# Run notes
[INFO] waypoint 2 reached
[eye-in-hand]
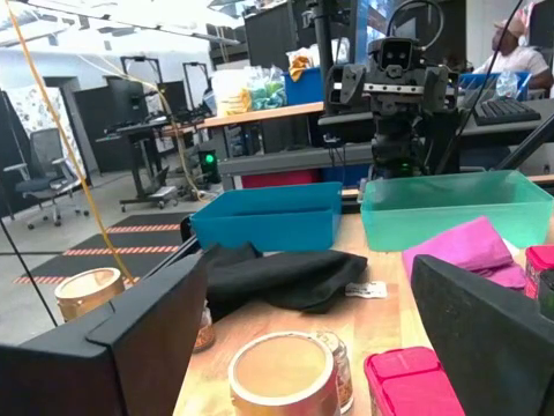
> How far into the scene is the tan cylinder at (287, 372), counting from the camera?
19.9 cm.
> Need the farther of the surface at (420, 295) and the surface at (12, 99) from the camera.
The surface at (12, 99) sits farther back.
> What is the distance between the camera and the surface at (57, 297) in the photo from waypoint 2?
It's about 32.9 cm away.
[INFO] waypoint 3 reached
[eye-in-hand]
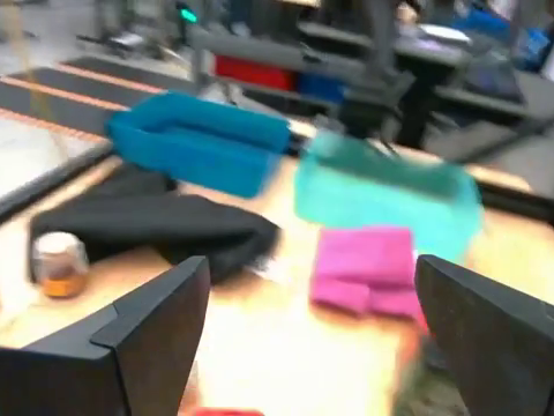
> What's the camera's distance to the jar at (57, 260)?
It's roughly 34.0 cm from the lens.
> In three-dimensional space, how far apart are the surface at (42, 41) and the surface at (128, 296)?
Around 519.0 cm.
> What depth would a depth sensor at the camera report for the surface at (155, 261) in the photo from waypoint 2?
It's about 293.5 cm away.
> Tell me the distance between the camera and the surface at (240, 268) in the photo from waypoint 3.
About 43.5 cm.
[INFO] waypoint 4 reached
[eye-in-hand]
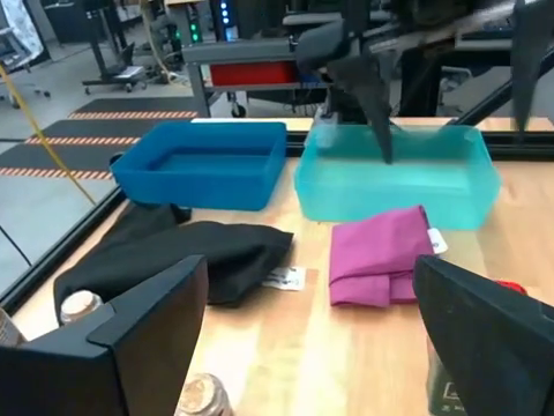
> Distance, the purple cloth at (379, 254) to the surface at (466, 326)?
It comes to 33.4 cm.
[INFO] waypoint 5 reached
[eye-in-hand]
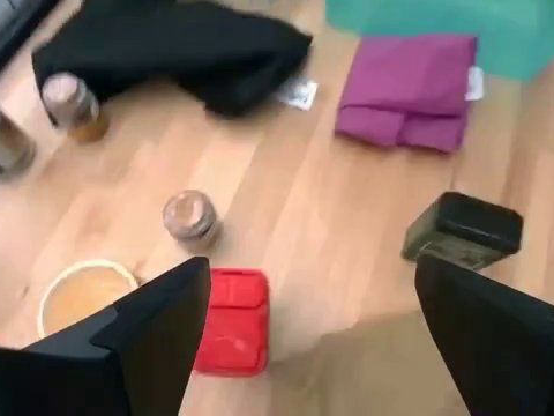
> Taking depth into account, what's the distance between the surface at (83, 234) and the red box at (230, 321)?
Somewhere around 18.9 cm.
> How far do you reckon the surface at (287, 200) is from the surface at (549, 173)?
Close to 25.7 cm.
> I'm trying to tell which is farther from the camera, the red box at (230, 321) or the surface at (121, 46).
The surface at (121, 46) is more distant.
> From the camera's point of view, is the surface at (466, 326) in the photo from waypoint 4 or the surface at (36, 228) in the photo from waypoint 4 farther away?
The surface at (36, 228) in the photo from waypoint 4 lies farther out.
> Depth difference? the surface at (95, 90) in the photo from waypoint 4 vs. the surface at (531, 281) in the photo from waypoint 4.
Depth difference is 394.4 cm.
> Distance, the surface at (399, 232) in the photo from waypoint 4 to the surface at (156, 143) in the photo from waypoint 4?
They're about 49.0 cm apart.
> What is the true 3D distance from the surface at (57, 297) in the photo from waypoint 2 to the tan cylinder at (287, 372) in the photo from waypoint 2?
That's roughly 24.0 cm.
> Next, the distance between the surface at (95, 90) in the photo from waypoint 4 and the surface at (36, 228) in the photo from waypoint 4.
Just about 276.0 cm.
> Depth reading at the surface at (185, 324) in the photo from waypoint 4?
It's about 8.8 cm away.
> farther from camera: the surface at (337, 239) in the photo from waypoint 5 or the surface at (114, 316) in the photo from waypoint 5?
The surface at (337, 239) in the photo from waypoint 5 is more distant.
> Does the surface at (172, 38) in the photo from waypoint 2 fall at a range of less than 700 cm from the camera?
yes
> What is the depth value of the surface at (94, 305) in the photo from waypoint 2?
It's 33.0 cm away.
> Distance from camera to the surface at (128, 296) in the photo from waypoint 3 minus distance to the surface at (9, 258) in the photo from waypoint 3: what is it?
Approximately -32.0 cm.
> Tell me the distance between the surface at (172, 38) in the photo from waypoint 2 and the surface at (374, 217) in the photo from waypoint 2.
Best guess: 577.2 cm.
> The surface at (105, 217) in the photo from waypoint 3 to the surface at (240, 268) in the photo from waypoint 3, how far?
The distance is about 15.9 cm.
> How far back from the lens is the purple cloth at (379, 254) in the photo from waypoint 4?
Its depth is about 40.7 cm.
